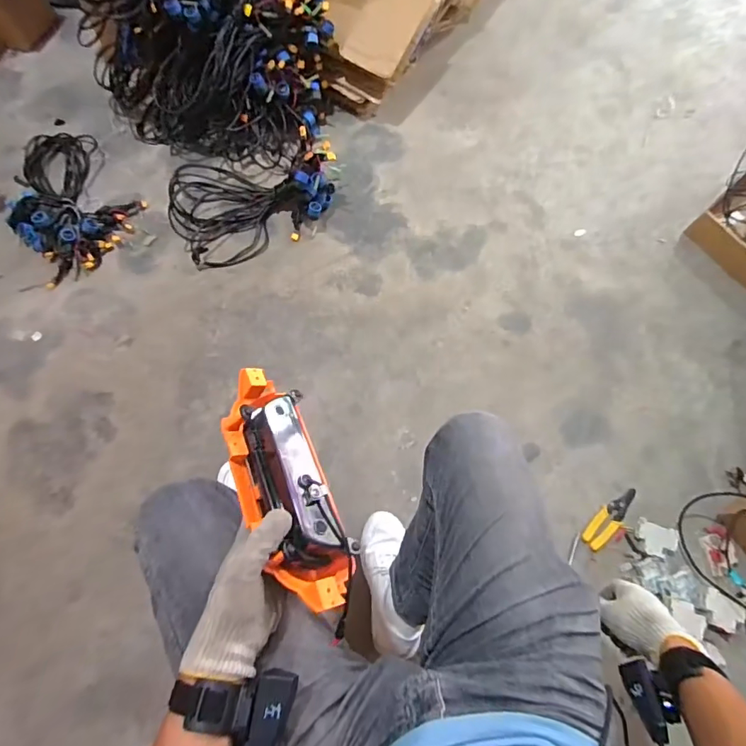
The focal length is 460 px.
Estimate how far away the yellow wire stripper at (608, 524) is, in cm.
94.1
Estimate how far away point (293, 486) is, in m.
0.452
